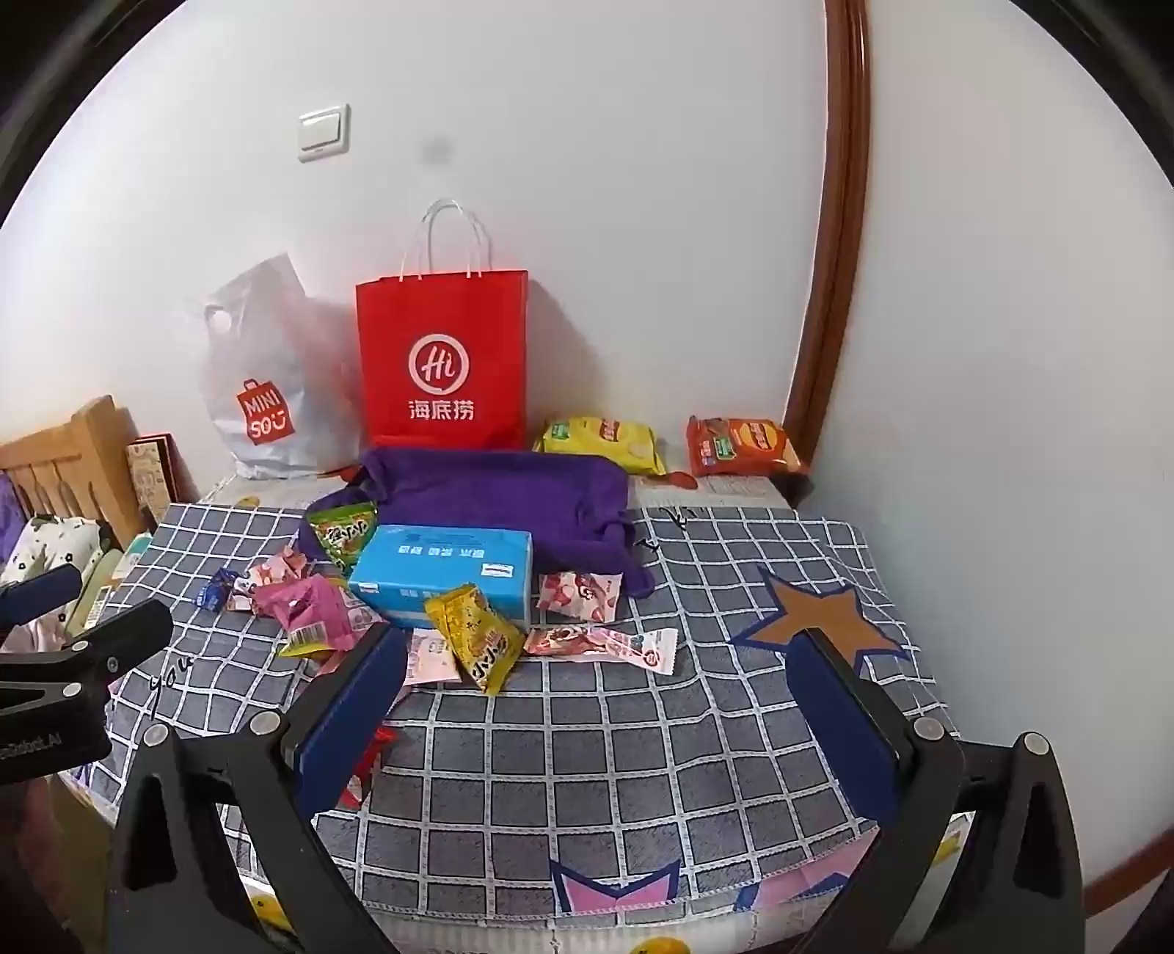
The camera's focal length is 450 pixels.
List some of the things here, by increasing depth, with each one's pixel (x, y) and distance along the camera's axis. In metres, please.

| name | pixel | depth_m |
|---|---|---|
| pink candy wrapper | [313, 610] | 0.301 |
| yellow chip bag | [488, 646] | 0.323 |
| pink candy wrapper | [431, 659] | 0.323 |
| blue snack packet | [213, 596] | 0.332 |
| pink candy wrapper | [652, 650] | 0.349 |
| blue tissue box | [402, 566] | 0.359 |
| pink candy wrapper | [287, 564] | 0.361 |
| green snack bag | [343, 532] | 0.377 |
| pink candy wrapper | [587, 596] | 0.403 |
| white plastic bag | [275, 388] | 0.496 |
| red paper bag | [443, 355] | 0.553 |
| purple cloth | [572, 508] | 0.554 |
| yellow chip bag | [632, 446] | 0.660 |
| orange chip bag | [731, 446] | 0.685 |

